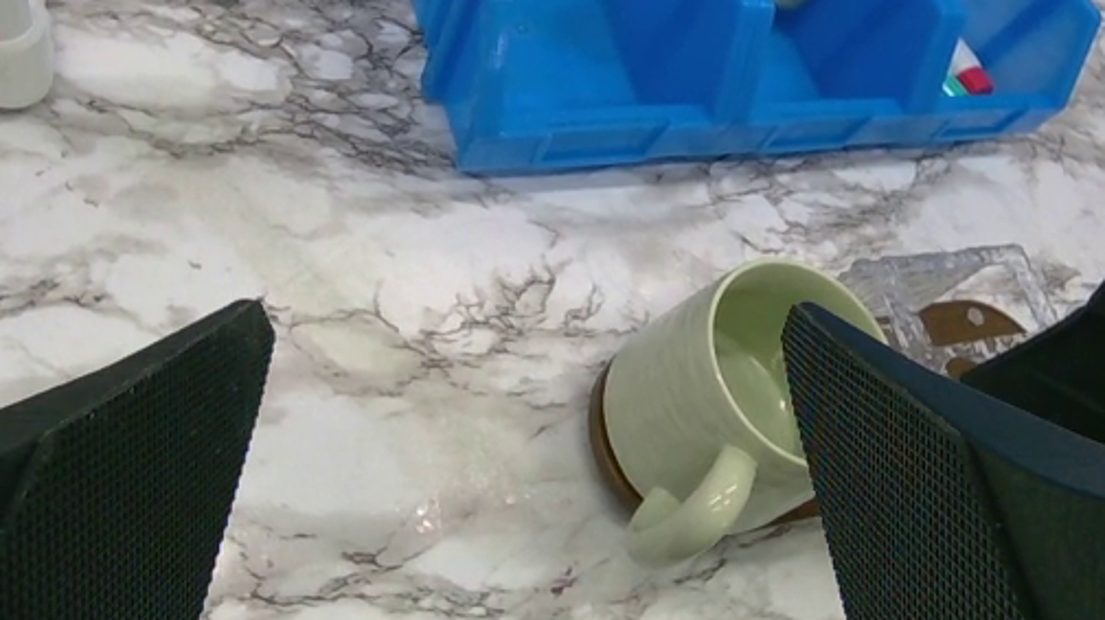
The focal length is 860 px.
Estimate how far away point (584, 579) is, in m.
0.381
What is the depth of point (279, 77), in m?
0.457
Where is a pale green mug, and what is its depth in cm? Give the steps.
Location: (700, 419)
Opposite edges: (672, 311), (796, 505)
Apparent size = sqrt((796 - 672)**2 + (505 - 311)**2) = 230 px
Actual size ~ 9.1 cm
Depth = focal length * actual size / apparent size = 860 * 9.1 / 230 = 34.0 cm
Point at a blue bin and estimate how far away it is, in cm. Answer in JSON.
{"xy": [604, 27], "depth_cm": 56.2}
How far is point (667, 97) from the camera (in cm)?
51.1
